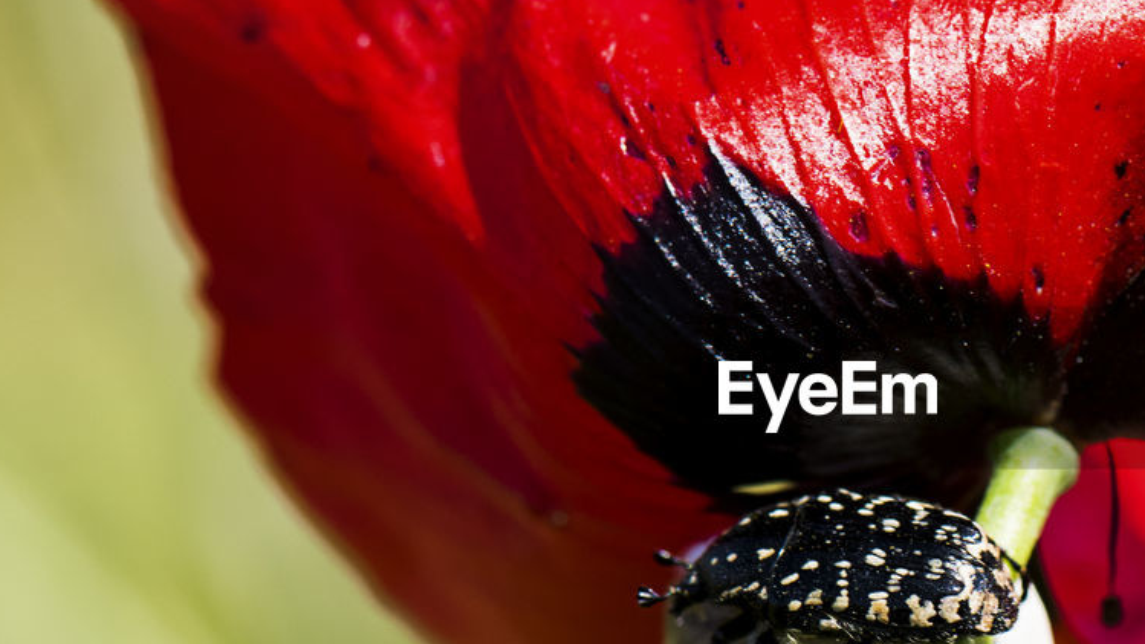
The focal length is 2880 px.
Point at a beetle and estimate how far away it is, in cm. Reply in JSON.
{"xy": [849, 588], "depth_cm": 8.8}
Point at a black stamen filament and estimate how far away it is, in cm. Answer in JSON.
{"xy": [1112, 540], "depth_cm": 10.1}
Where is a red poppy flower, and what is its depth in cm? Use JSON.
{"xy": [861, 191], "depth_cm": 8.9}
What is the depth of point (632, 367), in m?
0.09
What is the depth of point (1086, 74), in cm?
8.8
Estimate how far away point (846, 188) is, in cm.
8.9
